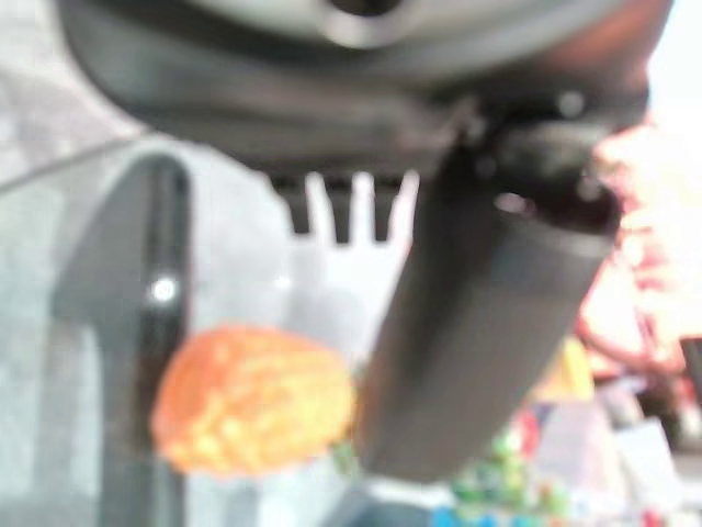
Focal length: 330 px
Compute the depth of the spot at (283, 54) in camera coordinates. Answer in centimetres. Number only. 3.8
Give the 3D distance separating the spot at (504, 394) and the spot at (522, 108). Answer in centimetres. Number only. 5.1
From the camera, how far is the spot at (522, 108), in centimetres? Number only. 4.9
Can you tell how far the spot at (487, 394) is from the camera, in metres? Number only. 0.066
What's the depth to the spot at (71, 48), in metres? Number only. 0.041
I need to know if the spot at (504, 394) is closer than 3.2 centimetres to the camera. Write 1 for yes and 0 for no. 0
